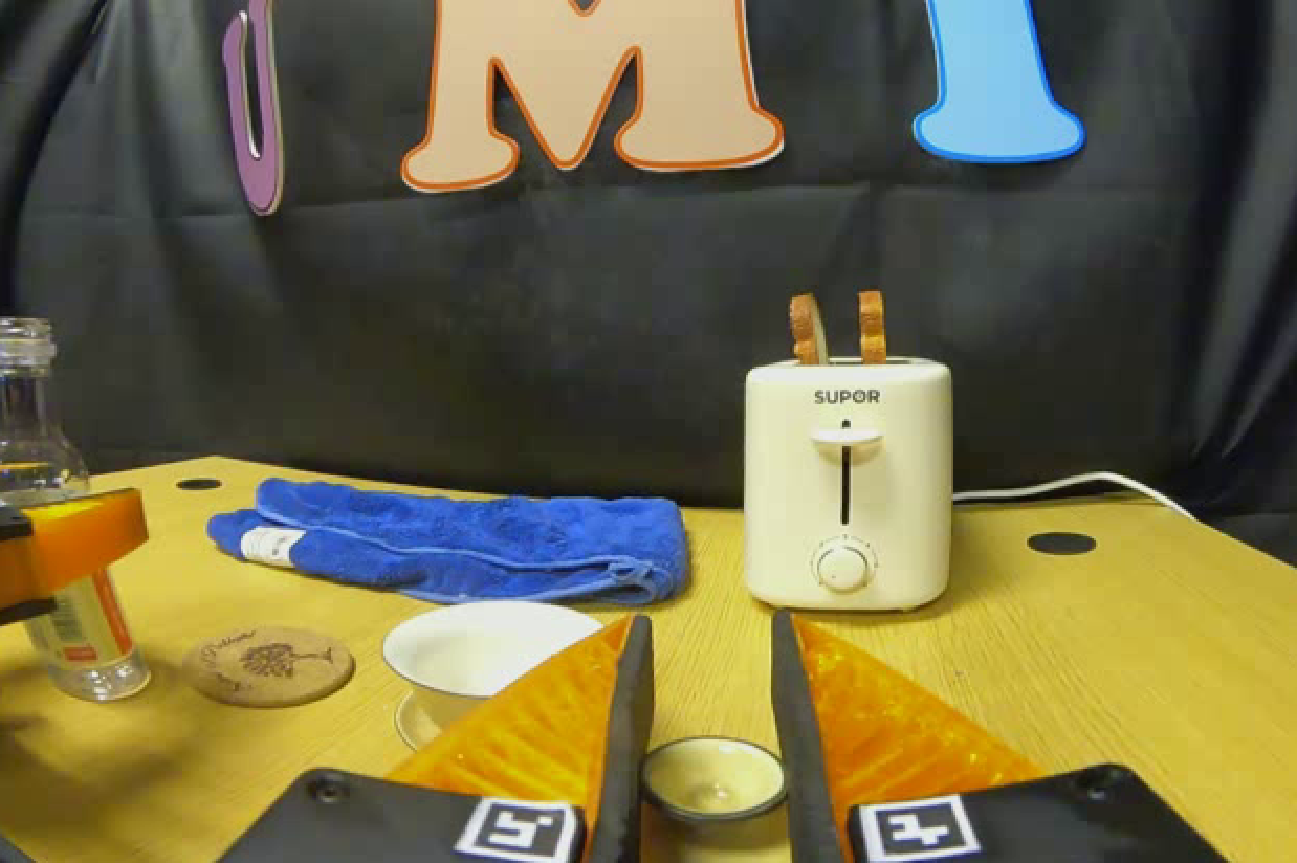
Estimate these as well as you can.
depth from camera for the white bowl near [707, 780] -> The camera is separated from the white bowl near [707, 780] by 9.7 cm.
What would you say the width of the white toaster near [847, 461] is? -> For the white toaster near [847, 461], the width is 12.5 cm.
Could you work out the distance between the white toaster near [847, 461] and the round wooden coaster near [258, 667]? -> A straight line from the white toaster near [847, 461] to the round wooden coaster near [258, 667] would be 36.3 cm long.
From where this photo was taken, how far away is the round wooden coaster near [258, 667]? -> Looking through the camera, the round wooden coaster near [258, 667] is about 24.9 cm away.
